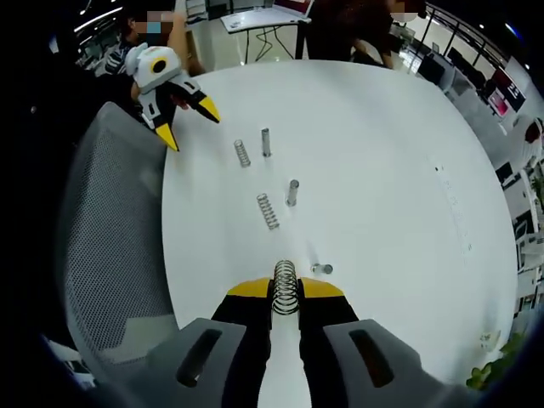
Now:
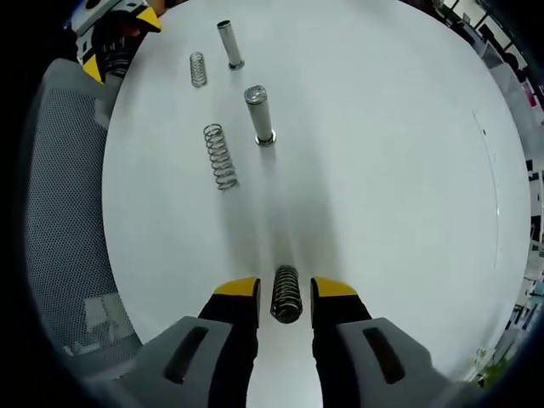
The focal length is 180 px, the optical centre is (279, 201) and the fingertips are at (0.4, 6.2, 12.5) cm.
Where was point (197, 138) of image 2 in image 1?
[248, 200]
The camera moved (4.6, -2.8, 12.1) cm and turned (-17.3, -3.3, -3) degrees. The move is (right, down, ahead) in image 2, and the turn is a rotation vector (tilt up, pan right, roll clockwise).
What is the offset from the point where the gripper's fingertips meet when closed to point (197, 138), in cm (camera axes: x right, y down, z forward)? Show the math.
Same point in image 1: (248, 200)
Lens distortion: too large to triangulate
Depth ~ 13.9 cm
Right of the camera ~ -7.1 cm
Down from the camera ~ -5.5 cm
Offset = (right, down, depth) - fingertips = (-7.1, -5.5, 13.9) - (0.4, 6.2, 12.5) = (-7.5, -11.7, 1.4) cm
Would the fingertips close on that exact spot? no
